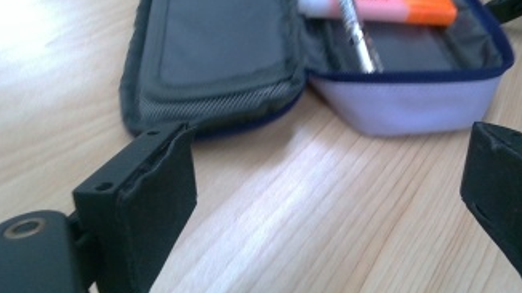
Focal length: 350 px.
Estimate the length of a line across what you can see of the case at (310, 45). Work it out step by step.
Real span ≈ 24.3 cm
Edge pixels: (130, 45), (509, 45)
Apparent span = 509 − 130 = 379 px
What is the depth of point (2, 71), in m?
0.200
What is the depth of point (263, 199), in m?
0.175
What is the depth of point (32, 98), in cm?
19.1
